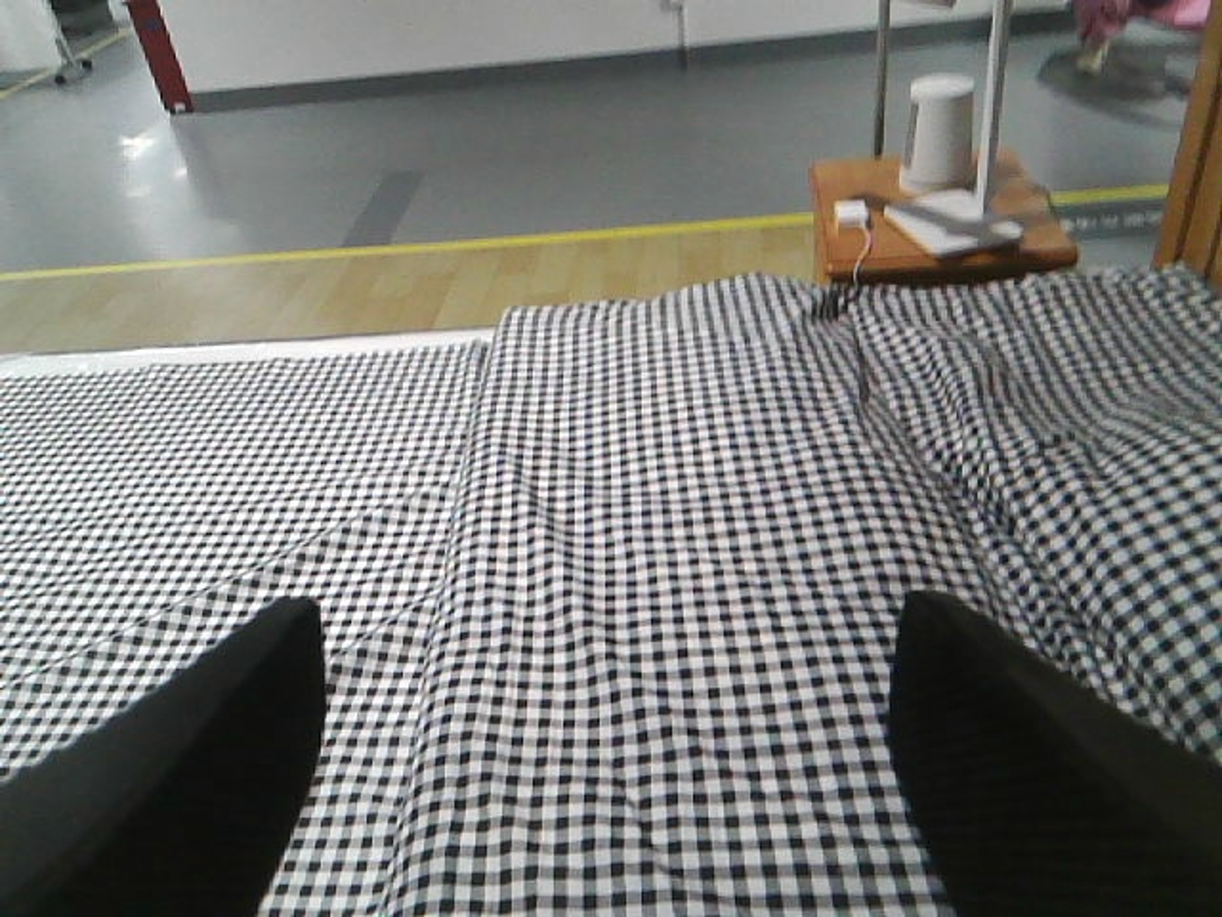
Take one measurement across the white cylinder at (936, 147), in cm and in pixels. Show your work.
Physical size: about 20.4 cm
Endpoints: (935, 190), (938, 74)
Apparent size = sqrt((938 - 935)^2 + (190 - 74)^2) = 116 px
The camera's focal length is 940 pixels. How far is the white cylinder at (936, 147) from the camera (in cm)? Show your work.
Depth = focal length * physical size / apparent size = 940 * 20.4 / 116 = 165.3 cm
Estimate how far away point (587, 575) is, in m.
0.925
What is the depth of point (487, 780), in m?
0.744
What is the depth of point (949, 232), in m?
1.610
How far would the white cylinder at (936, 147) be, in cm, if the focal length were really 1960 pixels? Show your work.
Depth = focal length * physical size / apparent size = 1960 * 20.4 / 116 = 344.7 cm
